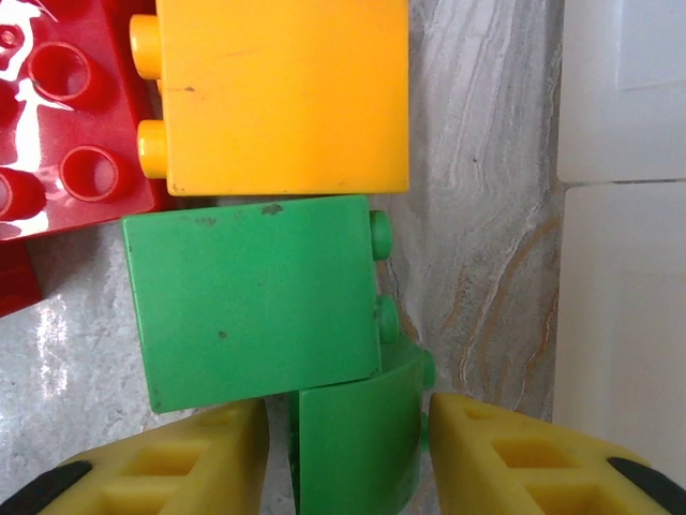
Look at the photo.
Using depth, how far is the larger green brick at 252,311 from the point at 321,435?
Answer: Straight line: 0.025 m.
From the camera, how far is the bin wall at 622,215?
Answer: I'd estimate 0.074 m.
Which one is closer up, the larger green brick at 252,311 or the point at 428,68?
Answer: That's the larger green brick at 252,311.
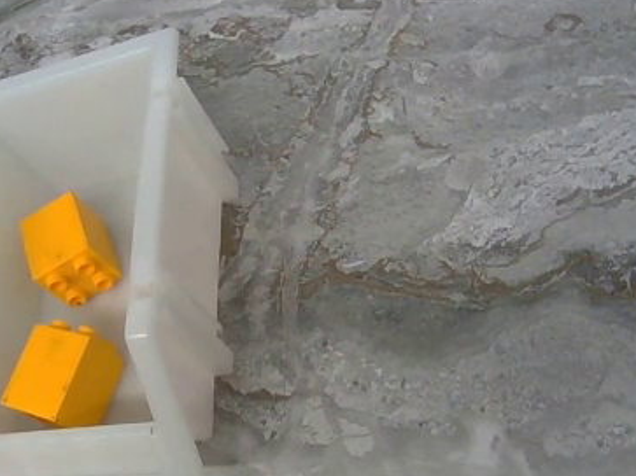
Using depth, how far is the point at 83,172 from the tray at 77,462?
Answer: Straight line: 0.154 m.
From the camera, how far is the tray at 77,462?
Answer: I'd estimate 0.244 m.
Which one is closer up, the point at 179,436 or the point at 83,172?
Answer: That's the point at 179,436.
